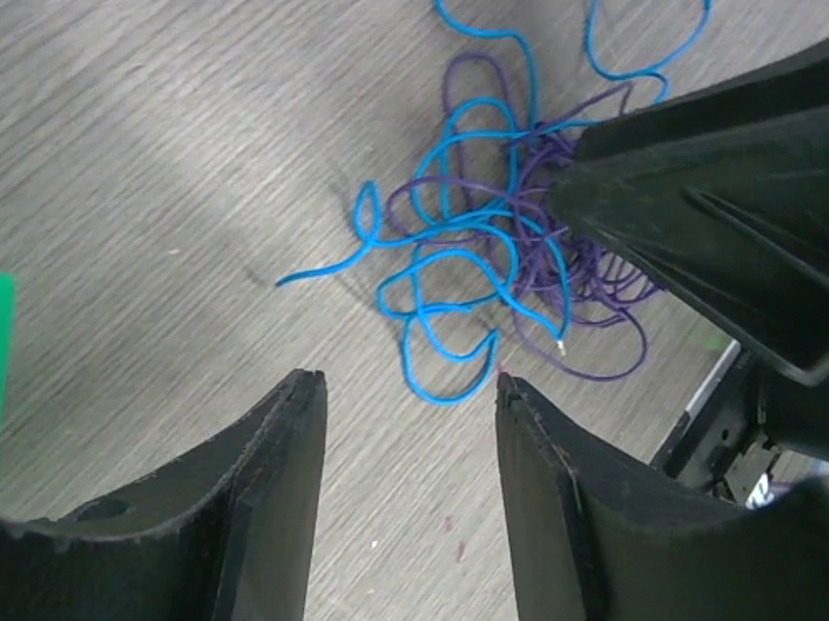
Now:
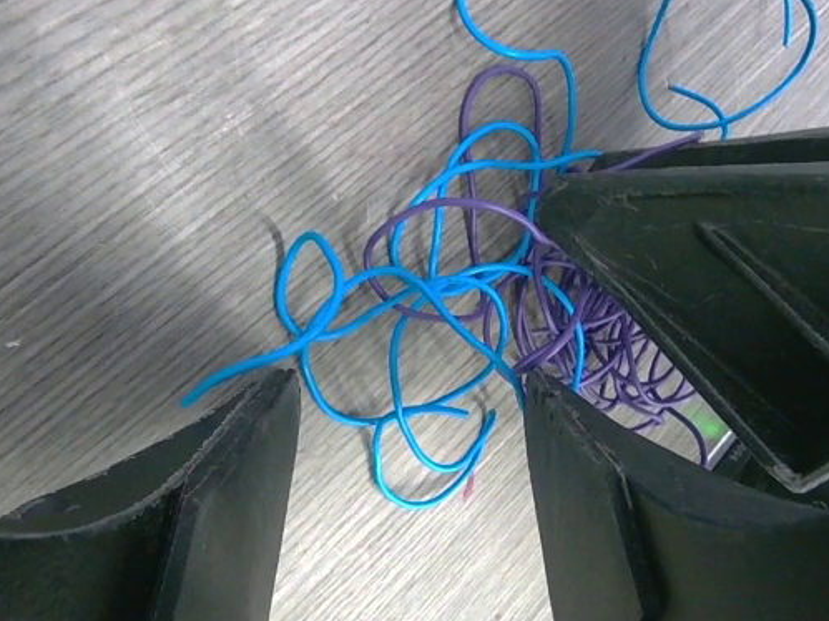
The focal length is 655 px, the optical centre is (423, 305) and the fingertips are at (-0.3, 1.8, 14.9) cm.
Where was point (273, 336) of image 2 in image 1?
[337, 248]
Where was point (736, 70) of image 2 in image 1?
[671, 33]
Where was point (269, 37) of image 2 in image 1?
[312, 42]
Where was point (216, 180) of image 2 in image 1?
[290, 137]
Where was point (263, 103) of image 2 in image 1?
[314, 85]
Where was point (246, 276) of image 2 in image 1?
[315, 204]
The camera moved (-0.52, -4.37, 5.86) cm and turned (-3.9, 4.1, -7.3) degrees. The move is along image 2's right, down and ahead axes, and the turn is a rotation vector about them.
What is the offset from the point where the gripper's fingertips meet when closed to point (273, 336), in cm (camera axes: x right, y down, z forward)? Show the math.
Match in image 1: (337, 248)
Lens distortion: small
With the camera's turn undone = (337, 248) rotated by (3.9, -4.1, 7.3) degrees = (299, 188)
Shift in y = 188 − 336 = -148 px
Pixels from centre = 188 − 305 = -117 px
Depth = (focal length × move down − pixels from centre × move ahead) / shift = (655 × (-4.37) − (-117) × 5.86) / (-148) = (-2862.35 − (-685.62)) / (-148) = -2176.73 / (-148) = 14.7 cm
Right of the camera = (x − centre x) × depth / focal length = (273 − 423) × 14.7 / 655 = -3.4 cm
Down from the camera = (y − centre y) × depth / focal length = (336 − 305) × 14.7 / 655 = 0.7 cm
From the fingertips = (right, down, depth) − fingertips = (-3.4, 0.7, 14.7) − (-0.3, 1.8, 14.9) = (-3.1, -1.1, -0.2) cm
Between the fingers? maybe
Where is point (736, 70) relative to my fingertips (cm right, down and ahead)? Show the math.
Match in image 1: (671, 33)
Lens distortion: small
With the camera's turn undone = (671, 33) rotated by (3.9, -4.1, 7.3) degrees = (660, 19)
Shift in x = 660 − 736 = -76 px
Pixels from centre = 660 − 423 = 237 px
Depth = (focal length × move right − pixels from centre × move ahead) / shift = (655 × (-0.52) − 237 × 5.86) / (-76) = (-340.6 − 1388.82) / (-76) = -1729.42 / (-76) = 22.8 cm
Right of the camera ≈ 11.0 cm
Down from the camera ≈ -8.3 cm
From the fingertips = (right, down, depth) − fingertips = (11.0, -8.3, 22.8) − (-0.3, 1.8, 14.9) = (11.3, -10.1, 7.9) cm
Between the fingers? no
